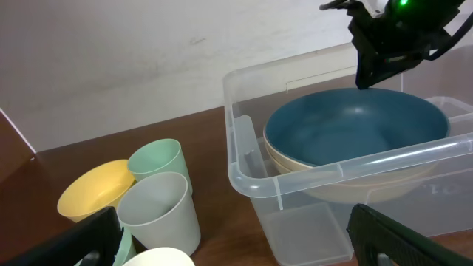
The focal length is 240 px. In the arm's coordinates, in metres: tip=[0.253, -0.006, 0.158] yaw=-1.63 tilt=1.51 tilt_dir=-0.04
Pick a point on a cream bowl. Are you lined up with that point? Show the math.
Cream bowl: at (369, 188)
Where the gripper would land if lowered straight down: below the image
Error right in the image ~ 0.089 m
Error up in the image ~ 0.074 m
Image right, in the arm's axes = (cos(yaw), sin(yaw)) = (cos(-1.63), sin(-1.63)) = (-0.059, -0.998)
Image up, in the arm's axes = (-sin(yaw), cos(yaw)) = (0.998, -0.059)
Move = error right * image right + error up * image up = 0.089 * (-0.059, -0.998) + 0.074 * (0.998, -0.059) = (0.069, -0.093) m
New position = tip + move = (0.253, -0.006) + (0.069, -0.093) = (0.322, -0.099) m
Distance to move = sqrt(0.069**2 + (-0.093)**2) = 0.116 m
Lined up (within 0.02 m)? 0.116 >= 0.02, so no
